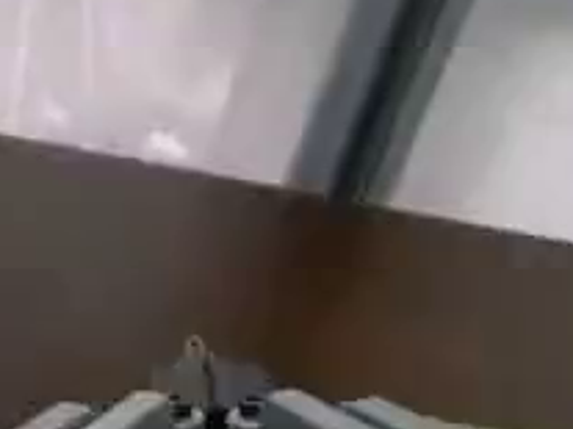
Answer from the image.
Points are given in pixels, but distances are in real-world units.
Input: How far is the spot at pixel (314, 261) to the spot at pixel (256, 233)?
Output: The distance is about 38 mm.
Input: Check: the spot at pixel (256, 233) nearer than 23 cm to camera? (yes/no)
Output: no
